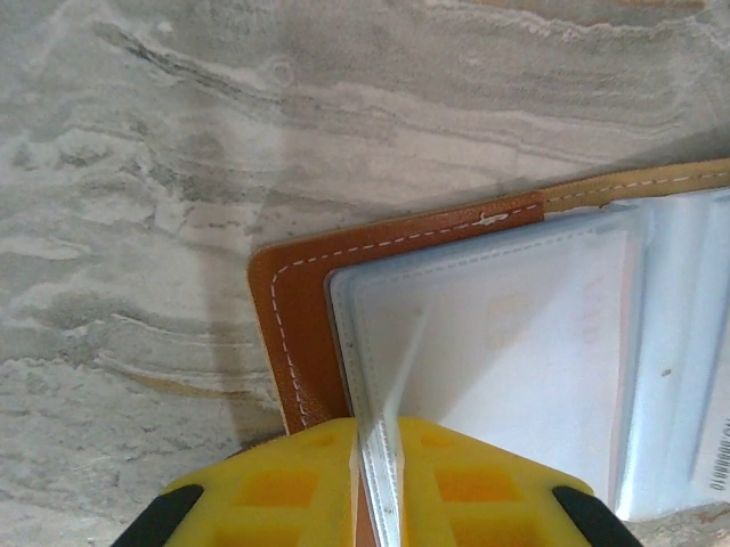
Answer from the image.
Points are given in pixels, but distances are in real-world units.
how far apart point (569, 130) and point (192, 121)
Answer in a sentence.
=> I'd say 68 mm.
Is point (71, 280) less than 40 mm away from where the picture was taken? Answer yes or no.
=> No
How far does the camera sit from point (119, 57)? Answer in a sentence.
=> That's 63 mm.
